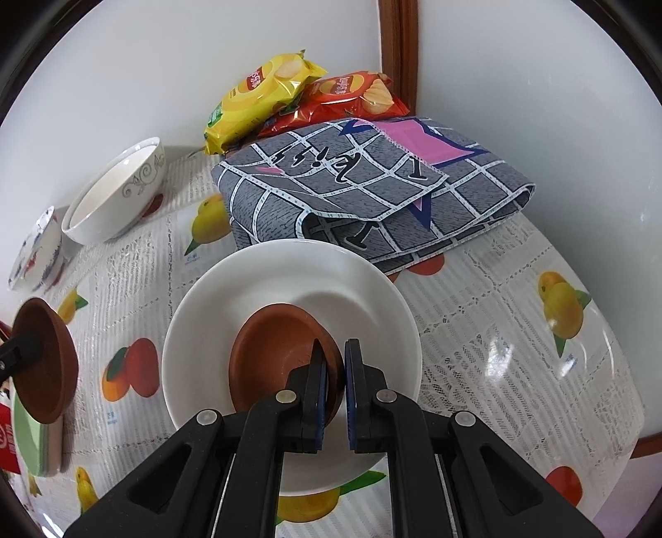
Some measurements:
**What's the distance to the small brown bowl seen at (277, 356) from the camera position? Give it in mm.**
121 mm

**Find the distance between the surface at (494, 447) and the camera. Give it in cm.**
4.9 cm

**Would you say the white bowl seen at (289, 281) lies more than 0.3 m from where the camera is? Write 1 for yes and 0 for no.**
0

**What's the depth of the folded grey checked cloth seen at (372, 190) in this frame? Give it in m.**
0.192 m

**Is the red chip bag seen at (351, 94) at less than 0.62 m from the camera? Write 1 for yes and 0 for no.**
1

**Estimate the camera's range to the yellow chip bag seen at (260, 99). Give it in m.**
0.242 m

